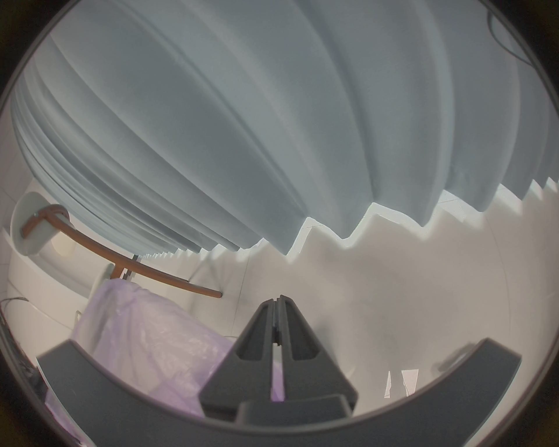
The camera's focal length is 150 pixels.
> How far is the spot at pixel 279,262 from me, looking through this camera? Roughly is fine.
50 centimeters
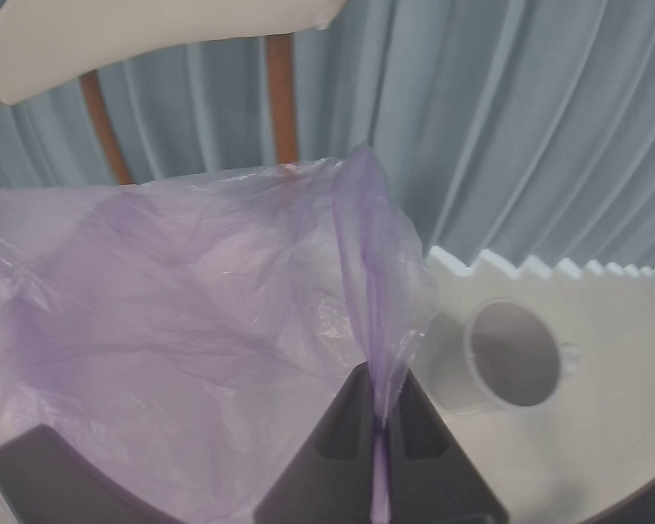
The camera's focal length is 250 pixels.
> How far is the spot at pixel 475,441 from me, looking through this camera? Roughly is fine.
45 centimeters
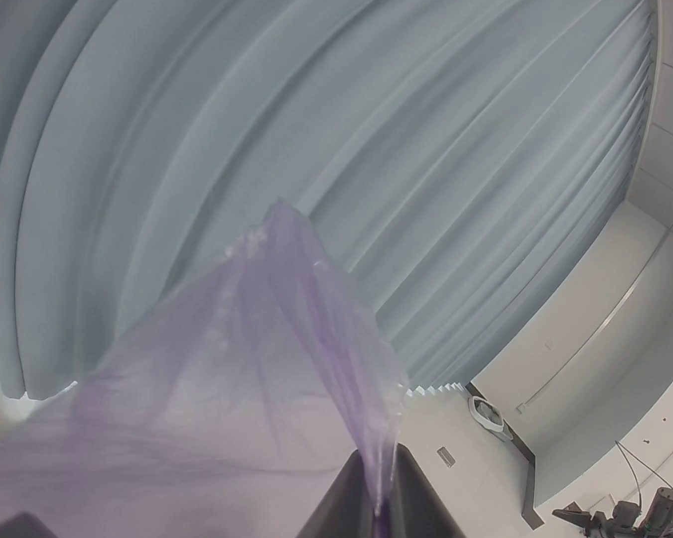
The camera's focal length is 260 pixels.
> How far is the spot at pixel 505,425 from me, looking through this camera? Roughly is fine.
182 centimeters
